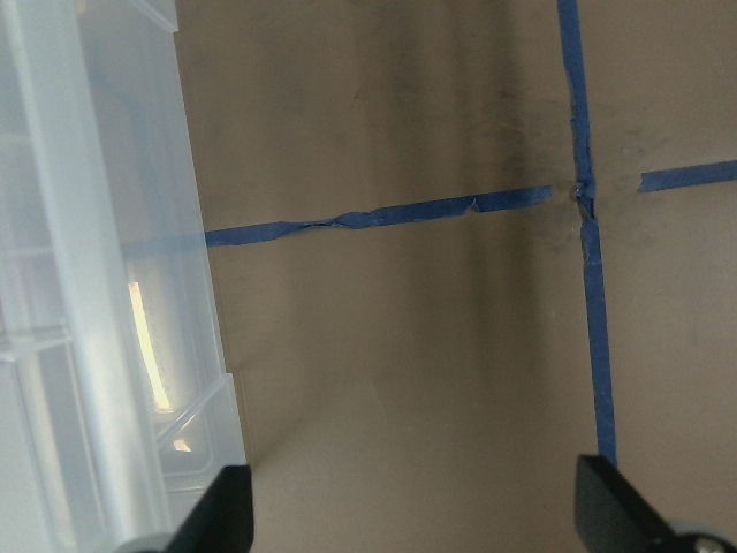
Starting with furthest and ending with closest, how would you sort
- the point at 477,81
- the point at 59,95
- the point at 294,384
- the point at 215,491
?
the point at 294,384 → the point at 477,81 → the point at 59,95 → the point at 215,491

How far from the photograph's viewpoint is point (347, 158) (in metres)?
0.291

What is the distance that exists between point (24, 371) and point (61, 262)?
34 millimetres

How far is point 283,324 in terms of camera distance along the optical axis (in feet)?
1.001

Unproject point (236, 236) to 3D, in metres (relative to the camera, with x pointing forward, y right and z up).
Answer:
(0.301, -0.079, 0.020)

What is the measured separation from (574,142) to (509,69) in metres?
0.051

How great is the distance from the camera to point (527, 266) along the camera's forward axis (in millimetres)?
290

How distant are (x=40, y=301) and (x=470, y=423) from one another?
225 millimetres

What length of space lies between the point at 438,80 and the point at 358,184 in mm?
69

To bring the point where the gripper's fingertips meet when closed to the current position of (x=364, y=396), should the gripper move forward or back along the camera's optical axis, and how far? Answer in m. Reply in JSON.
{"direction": "forward", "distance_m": 0.147}

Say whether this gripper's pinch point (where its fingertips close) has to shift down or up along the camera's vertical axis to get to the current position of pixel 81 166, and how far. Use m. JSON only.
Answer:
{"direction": "up", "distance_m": 0.094}

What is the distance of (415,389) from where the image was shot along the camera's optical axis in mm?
304

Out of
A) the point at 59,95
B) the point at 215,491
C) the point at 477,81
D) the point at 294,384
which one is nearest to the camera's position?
the point at 215,491

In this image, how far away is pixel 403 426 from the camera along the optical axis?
307 mm

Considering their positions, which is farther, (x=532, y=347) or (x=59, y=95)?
(x=532, y=347)

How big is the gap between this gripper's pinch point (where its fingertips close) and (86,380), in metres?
0.102

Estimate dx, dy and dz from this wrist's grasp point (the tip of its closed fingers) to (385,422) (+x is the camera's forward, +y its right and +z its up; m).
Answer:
(0.148, -0.005, -0.026)

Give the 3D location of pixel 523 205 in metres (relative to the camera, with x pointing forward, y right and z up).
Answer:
(0.286, 0.079, 0.036)

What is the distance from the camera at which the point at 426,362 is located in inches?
11.86

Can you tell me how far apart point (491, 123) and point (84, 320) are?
214 millimetres

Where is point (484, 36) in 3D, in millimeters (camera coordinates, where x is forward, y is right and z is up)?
(277, 57, 123)

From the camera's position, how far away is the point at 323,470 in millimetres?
315

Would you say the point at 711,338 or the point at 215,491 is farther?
the point at 711,338

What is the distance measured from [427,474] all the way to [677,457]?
5.51 inches

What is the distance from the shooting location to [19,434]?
15.7 centimetres

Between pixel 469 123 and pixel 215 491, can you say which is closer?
pixel 215 491

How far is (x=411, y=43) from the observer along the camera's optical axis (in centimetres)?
28.0
